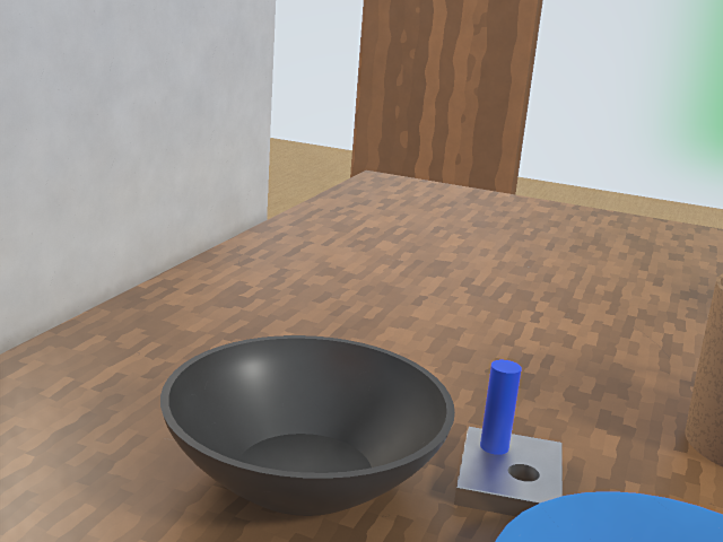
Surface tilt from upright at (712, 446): 2°
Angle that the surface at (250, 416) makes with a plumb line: 46°
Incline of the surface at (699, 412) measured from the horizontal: 89°
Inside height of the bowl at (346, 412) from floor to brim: 4.6 cm
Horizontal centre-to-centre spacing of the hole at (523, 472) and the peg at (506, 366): 2.9 cm
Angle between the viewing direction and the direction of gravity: 70°
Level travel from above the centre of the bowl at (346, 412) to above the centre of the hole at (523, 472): 12.2 cm
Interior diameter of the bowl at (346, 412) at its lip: 14.9 cm
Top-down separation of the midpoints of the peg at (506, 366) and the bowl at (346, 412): 11.2 cm
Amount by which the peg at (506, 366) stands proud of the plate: 5.2 cm
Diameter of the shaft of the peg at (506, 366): 1.7 cm
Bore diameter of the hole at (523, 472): 1.8 cm
